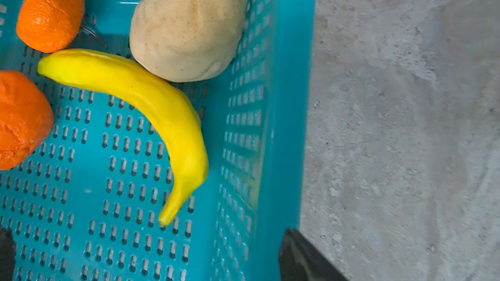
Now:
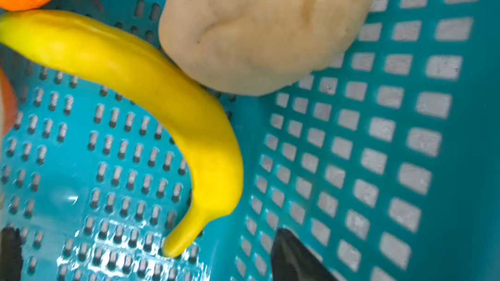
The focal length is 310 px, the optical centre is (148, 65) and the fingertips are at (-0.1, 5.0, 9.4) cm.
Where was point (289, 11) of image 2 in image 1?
[183, 10]
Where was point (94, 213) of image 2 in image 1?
[109, 197]
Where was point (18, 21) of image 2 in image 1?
[49, 58]
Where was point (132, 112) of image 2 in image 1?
[131, 116]
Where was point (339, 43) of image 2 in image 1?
[222, 23]
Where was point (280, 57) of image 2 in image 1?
[186, 40]
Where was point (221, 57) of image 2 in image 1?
[156, 49]
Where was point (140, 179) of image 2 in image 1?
[141, 166]
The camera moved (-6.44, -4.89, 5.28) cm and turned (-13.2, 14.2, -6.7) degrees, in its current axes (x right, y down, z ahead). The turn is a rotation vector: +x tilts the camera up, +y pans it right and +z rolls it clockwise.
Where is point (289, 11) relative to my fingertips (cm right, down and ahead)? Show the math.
Match in image 1: (183, 10)
Lens distortion: small
Corrected for the turn = (183, 10) rotated by (13.2, -14.2, 6.7) degrees = (116, -68)
Shift in x = 116 − 289 = -173 px
Pixels from centre = 116 − 148 = -32 px
Depth = (focal length × move right − pixels from centre × move ahead) ÷ shift = (310 × (-6.44) − (-32) × 5.28) ÷ (-173) = (-1996.4 − (-168.96)) ÷ (-173) = -1827.44 ÷ (-173) = 10.6 cm
Right of the camera = (x − centre x) × depth ÷ focal length = (289 − 148) × 10.6 ÷ 310 = 4.8 cm
Down from the camera = (y − centre y) × depth ÷ focal length = (11 − 65) × 10.6 ÷ 310 = -1.8 cm
Offset = (right, down, depth) − fingertips = (4.8, -1.8, 10.6) − (-0.1, 5.0, 9.4) = (4.9, -6.8, 1.2) cm
Between the fingers? no
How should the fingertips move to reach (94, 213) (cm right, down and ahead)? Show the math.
Match in image 1: (109, 197)
Lens distortion: small
Corrected for the turn = (109, 197) rotated by (13.2, -14.2, 6.7) degrees = (21, 115)
Shift in y = 115 − 213 = -98 px
Pixels from centre = 115 − 65 = 50 px
Depth = (focal length × move down − pixels from centre × move ahead) ÷ shift = (310 × (-4.89) − 50 × 5.28) ÷ (-98) = (-1515.9 − 264) ÷ (-98) = -1779.9 ÷ (-98) = 18.2 cm
Right of the camera ≈ -3.2 cm
Down from the camera ≈ 8.1 cm
Offset = (right, down, depth) − fingertips = (-3.2, 8.1, 18.2) − (-0.1, 5.0, 9.4) = (-3.1, 3.1, 8.8) cm
Between the fingers? no
